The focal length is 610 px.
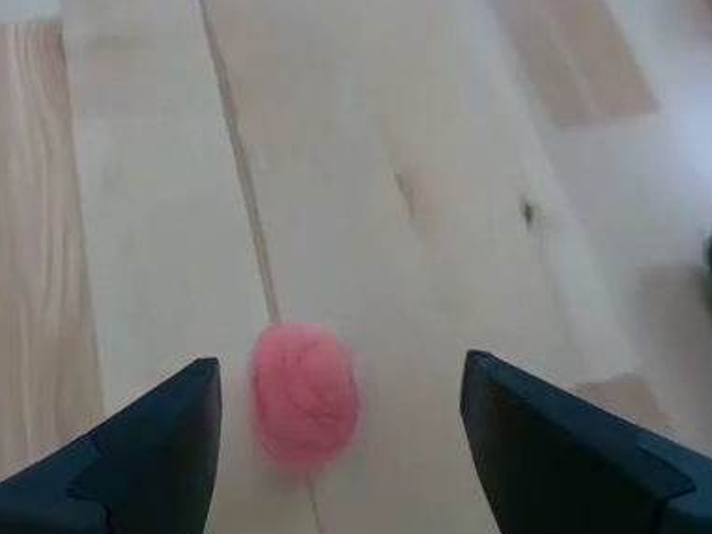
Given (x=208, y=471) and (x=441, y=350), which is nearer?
(x=208, y=471)

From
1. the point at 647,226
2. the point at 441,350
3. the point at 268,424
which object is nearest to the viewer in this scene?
the point at 268,424

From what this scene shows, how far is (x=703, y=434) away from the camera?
15.8 cm

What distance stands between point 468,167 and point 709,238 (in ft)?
0.209

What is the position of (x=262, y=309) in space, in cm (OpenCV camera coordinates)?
(-2.4, 1.1, 15.4)

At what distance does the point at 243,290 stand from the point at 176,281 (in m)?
0.018

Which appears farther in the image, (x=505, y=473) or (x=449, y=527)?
(x=449, y=527)

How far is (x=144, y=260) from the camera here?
154 millimetres

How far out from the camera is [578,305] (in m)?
0.167

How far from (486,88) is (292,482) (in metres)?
0.130

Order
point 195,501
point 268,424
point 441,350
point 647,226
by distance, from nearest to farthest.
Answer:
1. point 195,501
2. point 268,424
3. point 441,350
4. point 647,226

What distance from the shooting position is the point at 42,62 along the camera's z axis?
175mm

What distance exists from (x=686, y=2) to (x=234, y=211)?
0.171 meters

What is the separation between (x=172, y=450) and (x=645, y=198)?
0.519 ft

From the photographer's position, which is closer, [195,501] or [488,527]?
[195,501]

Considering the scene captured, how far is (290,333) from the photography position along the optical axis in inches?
5.16

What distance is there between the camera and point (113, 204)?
0.160m

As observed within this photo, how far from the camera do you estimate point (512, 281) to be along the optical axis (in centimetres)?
16.7

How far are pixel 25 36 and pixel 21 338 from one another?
9.9 centimetres

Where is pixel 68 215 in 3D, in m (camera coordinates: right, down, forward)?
(-0.078, -0.014, 0.156)

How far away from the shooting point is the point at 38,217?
155 millimetres

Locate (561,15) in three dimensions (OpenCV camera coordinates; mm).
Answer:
(67, -83, 209)

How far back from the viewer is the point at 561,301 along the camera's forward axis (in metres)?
0.167
